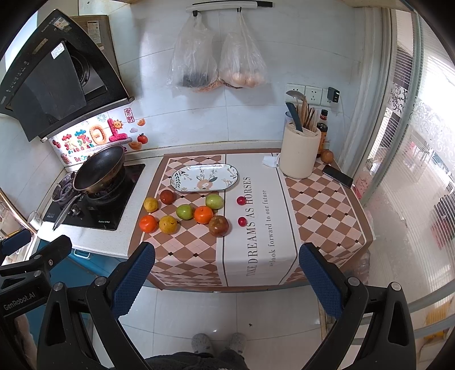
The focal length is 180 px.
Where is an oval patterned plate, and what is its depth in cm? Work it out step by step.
Position in the image: (198, 178)
Endpoints: (170, 179), (237, 176)
Span in the image = √((237 − 170)² + (179 − 176)²) = 67 px
Real span ≈ 28.3 cm
Distance from the camera = focal length × real span ÷ span in the image = 180 × 28.3 ÷ 67 = 76.0 cm
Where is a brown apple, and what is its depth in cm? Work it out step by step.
Position in the image: (218, 225)
Endpoints: (208, 226), (229, 226)
Span in the image = 229 − 208 = 21 px
Real span ≈ 6.3 cm
Distance from the camera = focal length × real span ÷ span in the image = 180 × 6.3 ÷ 21 = 54.0 cm
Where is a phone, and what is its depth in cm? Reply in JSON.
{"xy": [329, 170], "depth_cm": 72.2}
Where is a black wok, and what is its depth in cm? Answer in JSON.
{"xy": [95, 175], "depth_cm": 71.9}
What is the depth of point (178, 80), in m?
0.503
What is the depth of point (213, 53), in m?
0.518
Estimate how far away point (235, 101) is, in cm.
69.4
